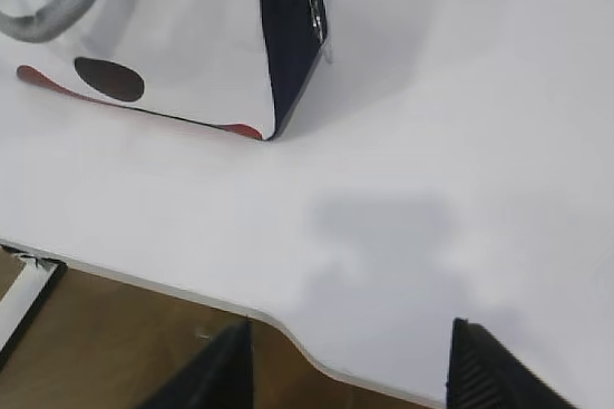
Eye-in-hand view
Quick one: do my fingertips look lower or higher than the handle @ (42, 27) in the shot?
Lower
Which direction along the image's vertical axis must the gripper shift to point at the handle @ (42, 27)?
Up
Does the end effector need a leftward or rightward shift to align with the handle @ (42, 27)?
Left
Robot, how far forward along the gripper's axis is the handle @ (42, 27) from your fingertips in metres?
Roughly 0.239 m
